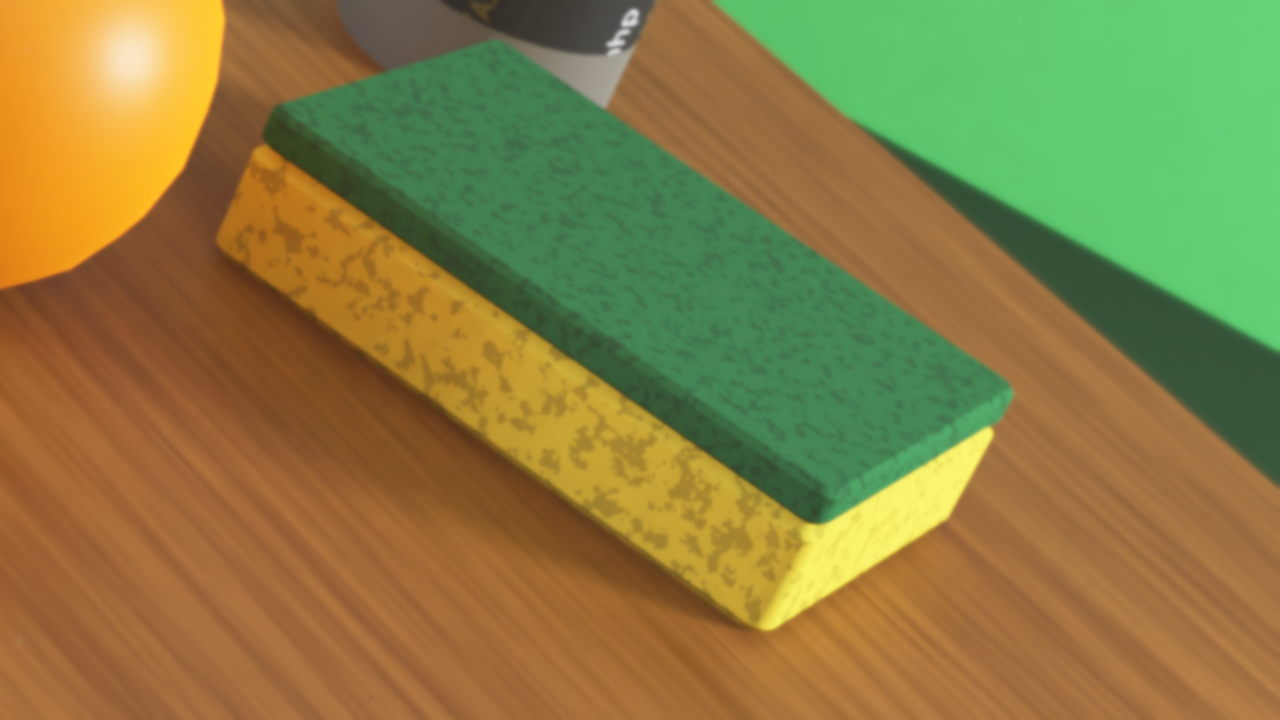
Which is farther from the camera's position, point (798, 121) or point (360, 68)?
point (798, 121)

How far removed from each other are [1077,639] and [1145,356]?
2.872 feet

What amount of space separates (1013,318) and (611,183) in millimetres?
108

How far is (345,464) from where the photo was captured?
1.658 ft

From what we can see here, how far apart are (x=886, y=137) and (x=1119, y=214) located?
0.094 m

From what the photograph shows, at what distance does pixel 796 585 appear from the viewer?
0.509 meters

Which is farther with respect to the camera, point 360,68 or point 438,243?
point 360,68

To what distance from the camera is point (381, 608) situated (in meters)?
0.479

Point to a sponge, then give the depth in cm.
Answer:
[614,325], 51.5 cm

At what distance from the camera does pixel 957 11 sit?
1.465 meters

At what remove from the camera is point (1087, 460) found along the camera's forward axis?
60.3 centimetres

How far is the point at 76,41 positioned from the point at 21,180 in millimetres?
18

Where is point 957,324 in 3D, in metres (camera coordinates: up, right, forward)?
(0.006, 0.051, 0.626)

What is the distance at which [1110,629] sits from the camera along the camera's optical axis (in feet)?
1.830

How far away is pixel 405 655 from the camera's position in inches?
18.60

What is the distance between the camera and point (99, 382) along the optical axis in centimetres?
49.7

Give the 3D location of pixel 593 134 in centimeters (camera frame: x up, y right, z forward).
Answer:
(3.3, -0.7, 56.5)

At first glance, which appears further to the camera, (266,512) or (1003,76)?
(1003,76)
